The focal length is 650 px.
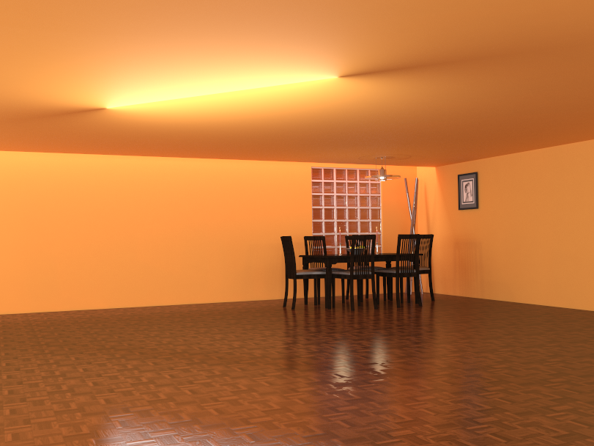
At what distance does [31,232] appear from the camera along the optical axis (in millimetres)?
7064

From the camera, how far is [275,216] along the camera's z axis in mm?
8323

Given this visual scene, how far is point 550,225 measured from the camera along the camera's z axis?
7.10 m

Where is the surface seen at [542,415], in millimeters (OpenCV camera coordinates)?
(1037, 813, 2777)

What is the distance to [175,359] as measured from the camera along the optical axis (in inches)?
163

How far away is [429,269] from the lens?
7844 millimetres

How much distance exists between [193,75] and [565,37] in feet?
6.46

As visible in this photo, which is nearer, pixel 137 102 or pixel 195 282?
pixel 137 102

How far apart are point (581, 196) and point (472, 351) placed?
3161 mm

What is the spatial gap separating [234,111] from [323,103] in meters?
0.67

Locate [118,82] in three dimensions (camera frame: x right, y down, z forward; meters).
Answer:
(-1.07, -0.84, 3.86)

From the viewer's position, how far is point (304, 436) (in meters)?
2.50

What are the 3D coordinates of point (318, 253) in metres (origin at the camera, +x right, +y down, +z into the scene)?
(0.26, 0.37, 8.00)

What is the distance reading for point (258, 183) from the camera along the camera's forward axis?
27.0 ft

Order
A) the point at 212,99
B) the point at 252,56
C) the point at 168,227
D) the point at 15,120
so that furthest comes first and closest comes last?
1. the point at 168,227
2. the point at 15,120
3. the point at 212,99
4. the point at 252,56

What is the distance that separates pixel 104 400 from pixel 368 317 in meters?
3.54

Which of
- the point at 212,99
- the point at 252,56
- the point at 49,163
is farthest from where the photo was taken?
the point at 49,163

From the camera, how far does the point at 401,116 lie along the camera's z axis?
514 cm

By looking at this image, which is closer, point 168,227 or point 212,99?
point 212,99

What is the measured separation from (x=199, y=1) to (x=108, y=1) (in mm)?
363

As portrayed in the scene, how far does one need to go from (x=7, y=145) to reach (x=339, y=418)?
485 centimetres

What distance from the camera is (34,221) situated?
7.08 m

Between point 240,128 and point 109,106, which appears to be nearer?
point 109,106
